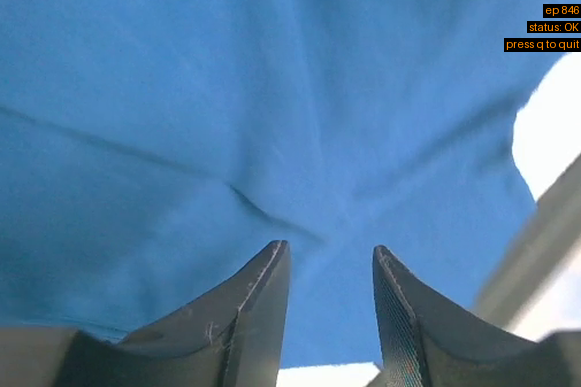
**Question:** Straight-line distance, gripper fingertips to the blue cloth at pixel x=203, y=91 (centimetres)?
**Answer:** About 7.8 cm from the blue cloth at pixel x=203, y=91.

